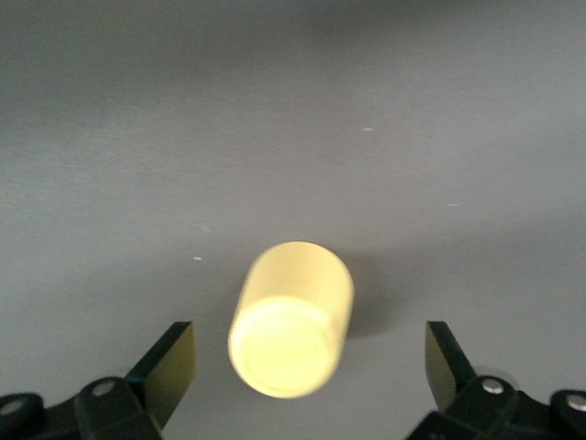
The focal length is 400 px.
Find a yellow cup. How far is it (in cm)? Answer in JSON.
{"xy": [292, 319], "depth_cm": 19.8}
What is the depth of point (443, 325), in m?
0.144
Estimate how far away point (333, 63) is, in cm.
26.8
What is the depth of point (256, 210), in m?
0.278
